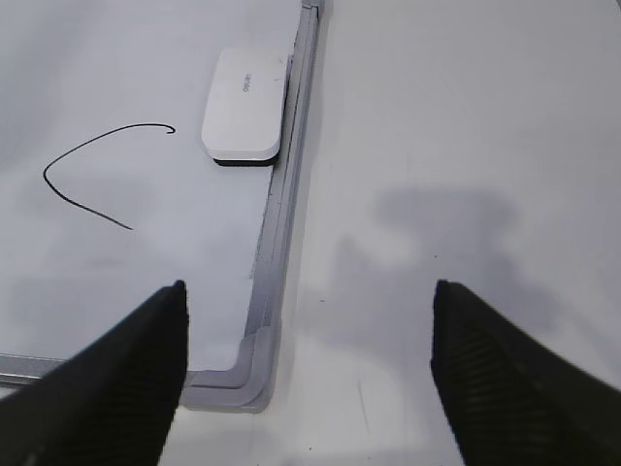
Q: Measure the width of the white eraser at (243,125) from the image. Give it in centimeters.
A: 6.1 cm or so.
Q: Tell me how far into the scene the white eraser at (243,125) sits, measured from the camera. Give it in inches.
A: Close to 14.6 in.
